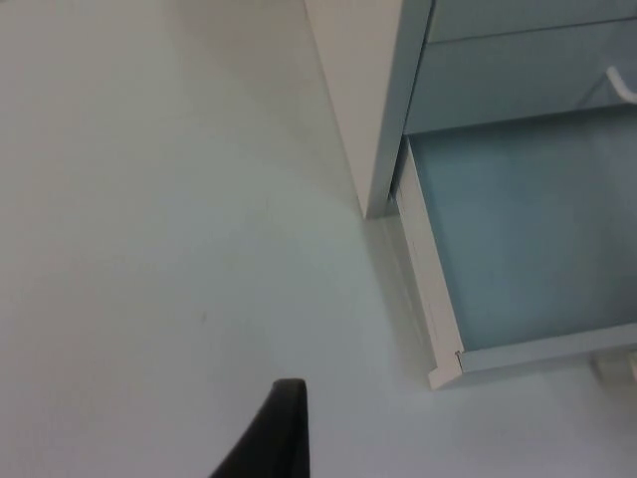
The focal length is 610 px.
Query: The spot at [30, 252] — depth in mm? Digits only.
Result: 451
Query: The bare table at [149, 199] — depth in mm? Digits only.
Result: 476
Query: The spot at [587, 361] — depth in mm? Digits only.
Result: 423
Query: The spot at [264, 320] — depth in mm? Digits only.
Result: 431
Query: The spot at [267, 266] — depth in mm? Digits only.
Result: 451
